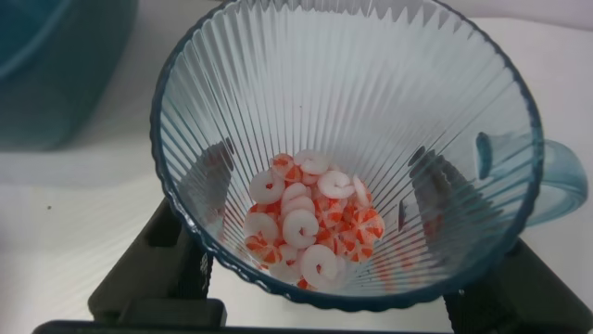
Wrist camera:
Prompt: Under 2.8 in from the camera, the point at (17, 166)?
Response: no

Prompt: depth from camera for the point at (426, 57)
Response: 4.5 in or so.

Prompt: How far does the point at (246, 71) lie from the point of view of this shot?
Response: About 4.6 in.

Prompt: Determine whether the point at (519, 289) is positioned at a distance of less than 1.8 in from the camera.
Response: no

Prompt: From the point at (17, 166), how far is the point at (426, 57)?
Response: Straight line: 8.7 in.

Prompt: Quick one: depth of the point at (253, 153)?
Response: 5.4 in.

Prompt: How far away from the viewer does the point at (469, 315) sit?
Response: 3.2 in, roughly.

